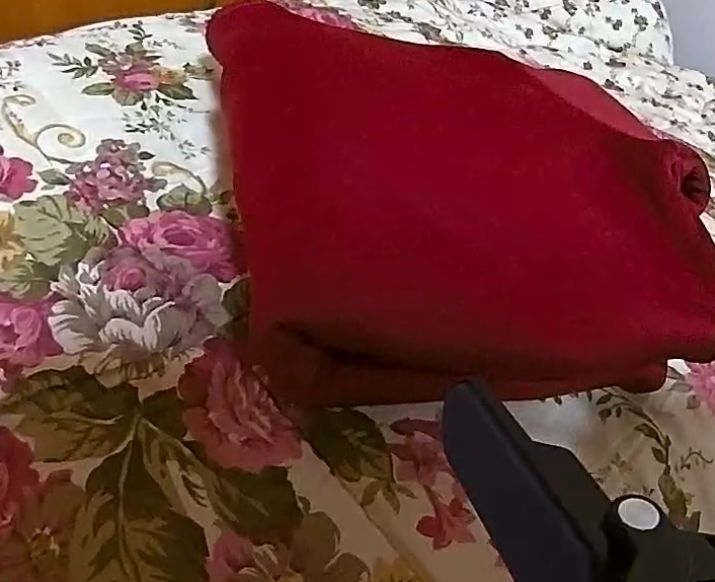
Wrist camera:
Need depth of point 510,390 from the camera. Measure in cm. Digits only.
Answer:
24.5
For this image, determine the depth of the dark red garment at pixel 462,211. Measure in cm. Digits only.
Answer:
24.1
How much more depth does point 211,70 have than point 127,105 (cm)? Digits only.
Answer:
7.1
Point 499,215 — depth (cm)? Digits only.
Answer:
24.4
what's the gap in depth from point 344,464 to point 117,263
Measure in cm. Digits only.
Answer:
4.4
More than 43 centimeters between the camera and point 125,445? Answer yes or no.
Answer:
no
